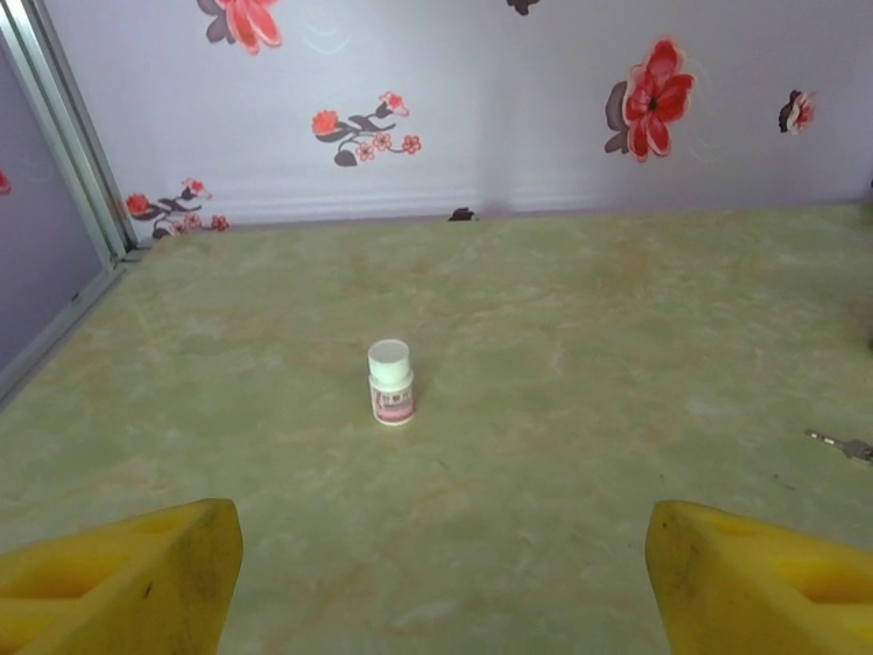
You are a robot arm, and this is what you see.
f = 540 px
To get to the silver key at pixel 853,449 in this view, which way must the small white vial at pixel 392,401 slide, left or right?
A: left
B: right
B
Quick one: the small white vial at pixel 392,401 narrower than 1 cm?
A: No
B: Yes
A
